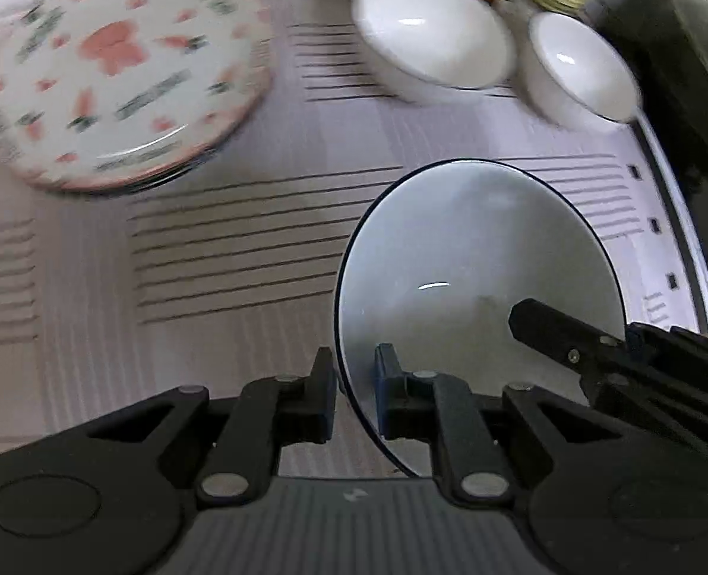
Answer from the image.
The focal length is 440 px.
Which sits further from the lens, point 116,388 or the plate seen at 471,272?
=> point 116,388
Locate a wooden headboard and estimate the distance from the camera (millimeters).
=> not in the image
